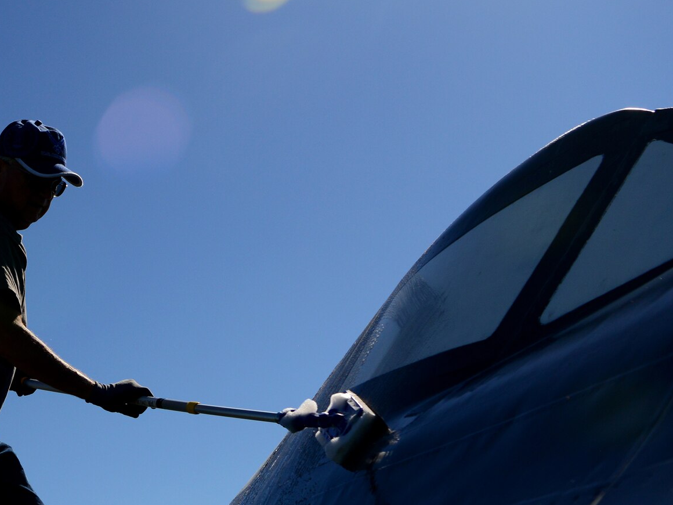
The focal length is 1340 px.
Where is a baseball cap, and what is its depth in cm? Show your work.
Pixel: (36, 149)
Opposite edges: (3, 129), (80, 177)
Size in the image = sqrt((80 - 3)**2 + (177 - 129)**2) = 91 px
Physical size ~ 25.5 cm
Distance from the camera = focal length * physical size / size in the image = 1340 * 25.5 / 91 = 375.5 cm
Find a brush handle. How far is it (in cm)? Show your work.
Pixel: (184, 407)
Opposite edges: (24, 383), (277, 418)
Size in the image = sqrt((277 - 24)**2 + (418 - 383)**2) = 255 px
Physical size ~ 74.9 cm
Distance from the camera = focal length * physical size / size in the image = 1340 * 74.9 / 255 = 393.6 cm
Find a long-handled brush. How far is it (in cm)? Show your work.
Pixel: (329, 424)
Opposite edges: (23, 382), (385, 431)
Size in the image = sqrt((385 - 23)**2 + (431 - 382)**2) = 365 px
Physical size ~ 87.3 cm
Distance from the camera = focal length * physical size / size in the image = 1340 * 87.3 / 365 = 320.5 cm
